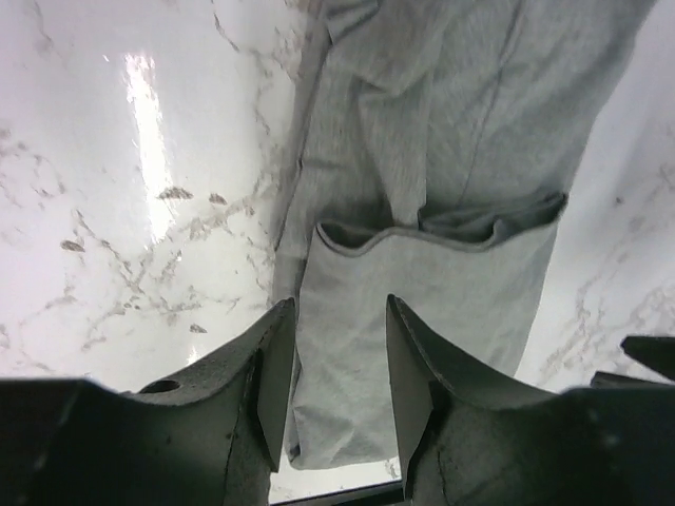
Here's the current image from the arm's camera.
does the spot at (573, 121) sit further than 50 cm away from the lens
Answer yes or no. no
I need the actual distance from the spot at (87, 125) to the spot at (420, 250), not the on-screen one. ~17.6 cm
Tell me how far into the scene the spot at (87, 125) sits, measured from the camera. ~19.0 cm
